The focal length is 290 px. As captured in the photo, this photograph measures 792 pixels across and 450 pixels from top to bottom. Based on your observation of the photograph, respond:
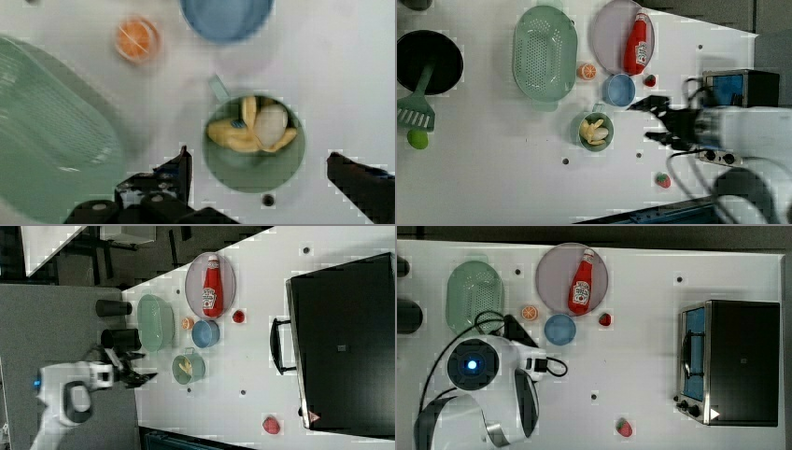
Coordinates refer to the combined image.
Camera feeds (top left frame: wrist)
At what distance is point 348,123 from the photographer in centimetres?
40.9

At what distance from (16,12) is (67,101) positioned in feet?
0.497

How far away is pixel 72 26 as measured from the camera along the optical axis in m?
0.412

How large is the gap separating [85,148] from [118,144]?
0.146 feet

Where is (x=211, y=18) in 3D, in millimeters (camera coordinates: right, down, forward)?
(14, -126, 401)

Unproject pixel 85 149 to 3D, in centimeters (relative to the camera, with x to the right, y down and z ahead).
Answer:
(-16.2, 5.7, 40.2)

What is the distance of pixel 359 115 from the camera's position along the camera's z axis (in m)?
0.408

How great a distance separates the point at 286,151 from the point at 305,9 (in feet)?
0.677

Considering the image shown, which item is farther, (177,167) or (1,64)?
(1,64)

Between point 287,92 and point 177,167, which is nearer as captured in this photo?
point 177,167

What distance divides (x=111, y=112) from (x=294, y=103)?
0.872 feet

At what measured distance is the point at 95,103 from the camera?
41.2cm

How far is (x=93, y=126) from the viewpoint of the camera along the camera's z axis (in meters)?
0.406

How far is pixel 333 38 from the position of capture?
0.408m

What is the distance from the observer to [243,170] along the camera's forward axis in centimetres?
39.2

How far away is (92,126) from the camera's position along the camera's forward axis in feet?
1.330
